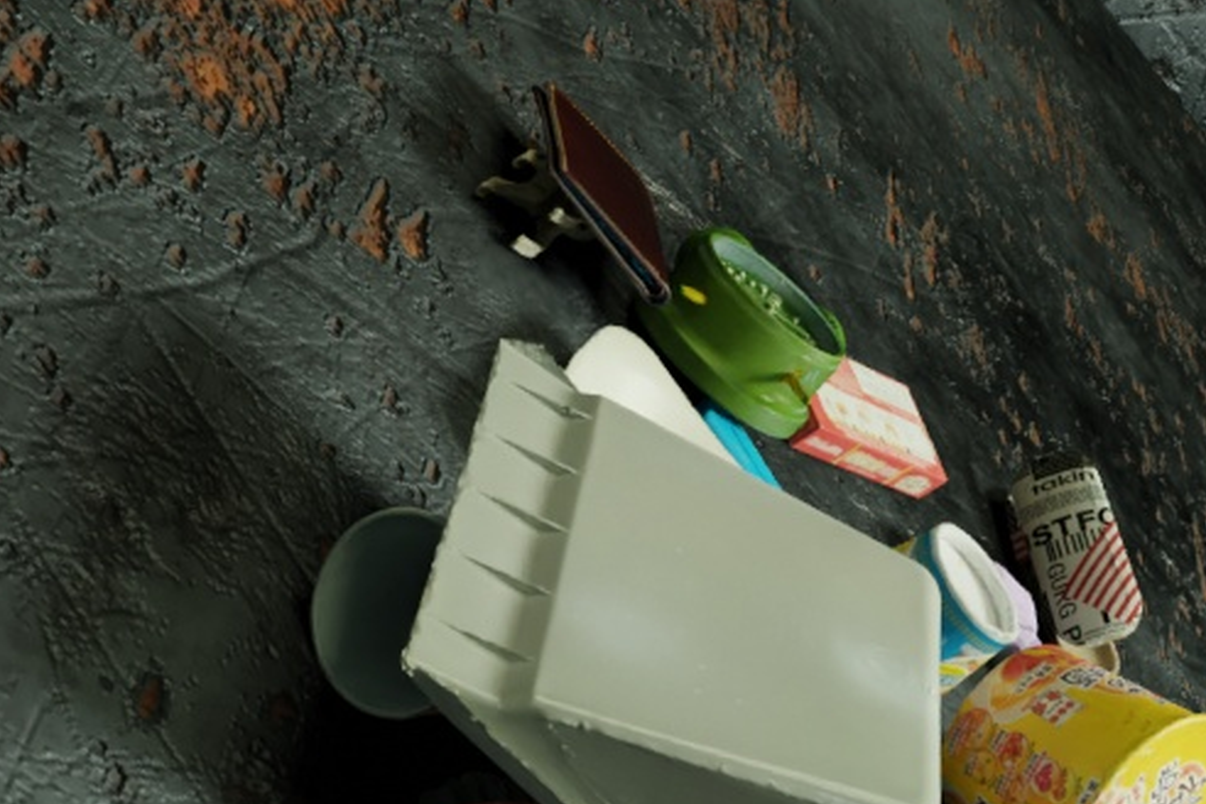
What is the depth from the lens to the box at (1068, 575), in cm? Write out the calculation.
Opposite edges: (1041, 456), (1111, 670)
Real span parallel to the image plane ≈ 15.3 cm
Span in pixels = √((1111 - 1041)² + (670 - 456)²) = 225 px
Focal length ≈ 2250 px
Distance from the camera = focal length × real span / span in pixels = 2250 × 15.3 / 225 = 153.0 cm
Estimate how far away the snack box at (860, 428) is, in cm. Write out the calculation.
Opposite edges: (809, 413), (947, 479)
Real span parallel to the image plane ≈ 9.5 cm
Span in pixels = √((947 - 809)² + (479 - 413)²) = 153 px
Distance from the camera = focal length × real span / span in pixels = 2250 × 9.5 / 153 = 139.7 cm
